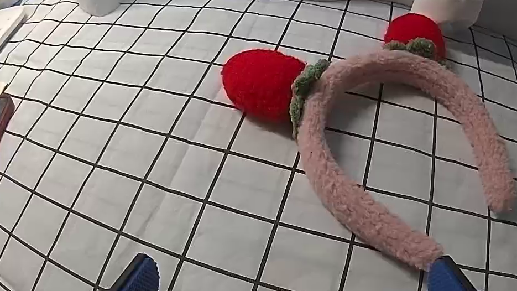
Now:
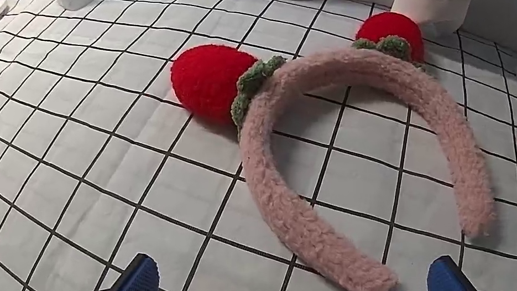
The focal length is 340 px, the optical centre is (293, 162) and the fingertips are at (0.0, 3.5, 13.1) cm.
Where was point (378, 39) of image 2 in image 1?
[407, 41]
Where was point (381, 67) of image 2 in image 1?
[412, 66]
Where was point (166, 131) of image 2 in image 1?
[222, 131]
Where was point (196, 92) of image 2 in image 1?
[252, 95]
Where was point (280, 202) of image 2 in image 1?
[343, 189]
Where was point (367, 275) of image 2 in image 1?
[419, 246]
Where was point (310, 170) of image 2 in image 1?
[357, 160]
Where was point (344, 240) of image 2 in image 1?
[398, 219]
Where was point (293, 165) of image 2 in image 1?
[342, 157]
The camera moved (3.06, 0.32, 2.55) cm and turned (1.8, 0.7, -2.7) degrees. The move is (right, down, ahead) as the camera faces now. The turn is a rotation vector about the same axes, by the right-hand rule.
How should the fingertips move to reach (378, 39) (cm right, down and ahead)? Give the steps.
In image 1: (407, 41)
Lens distortion: too large to triangulate
Depth: about 22.9 cm
Right of the camera: about 6.1 cm
Down from the camera: about -8.9 cm
Offset = (right, down, depth) - fingertips = (6.1, -8.9, 22.9) - (0.0, 3.5, 13.1) = (6.1, -12.4, 9.8) cm
Between the fingers? no
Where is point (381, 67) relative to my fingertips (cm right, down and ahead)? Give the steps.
In image 1: (412, 66)
Lens distortion: too large to triangulate
Depth: about 21.7 cm
Right of the camera: about 5.9 cm
Down from the camera: about -6.4 cm
Offset = (right, down, depth) - fingertips = (5.9, -6.4, 21.7) - (0.0, 3.5, 13.1) = (5.9, -9.9, 8.6) cm
Between the fingers? no
